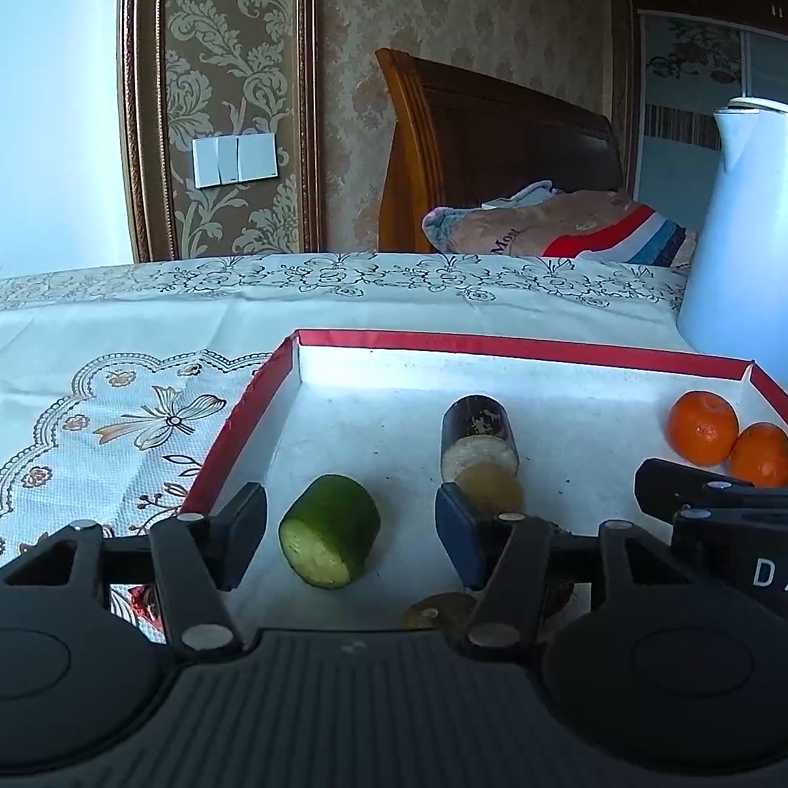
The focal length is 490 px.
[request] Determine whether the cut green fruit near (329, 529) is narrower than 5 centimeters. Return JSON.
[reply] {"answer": true}
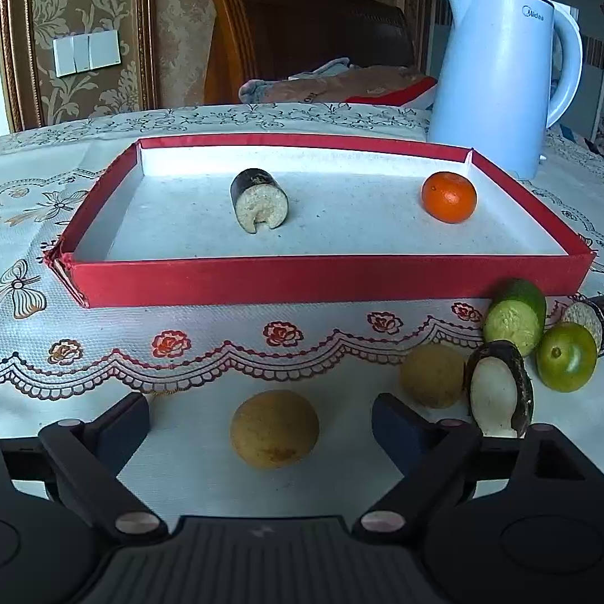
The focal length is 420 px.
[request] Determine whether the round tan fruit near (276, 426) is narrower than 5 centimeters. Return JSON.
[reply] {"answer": true}
